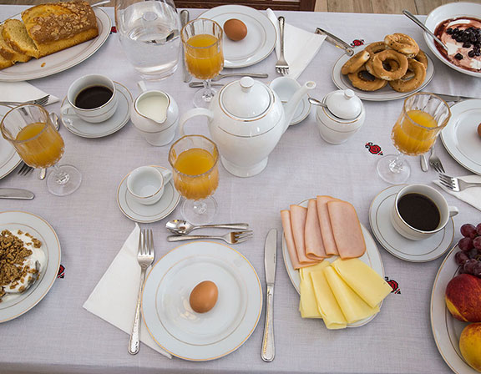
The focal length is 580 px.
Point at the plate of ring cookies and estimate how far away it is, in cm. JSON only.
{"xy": [385, 69], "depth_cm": 116.7}
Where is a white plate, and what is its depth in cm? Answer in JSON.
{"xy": [364, 258], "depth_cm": 96.9}
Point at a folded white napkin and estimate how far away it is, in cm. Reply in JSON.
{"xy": [122, 292], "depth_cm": 95.4}
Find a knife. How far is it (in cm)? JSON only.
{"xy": [269, 295], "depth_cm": 94.3}
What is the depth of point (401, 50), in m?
1.156
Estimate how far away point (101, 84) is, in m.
1.136
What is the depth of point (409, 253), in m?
0.980
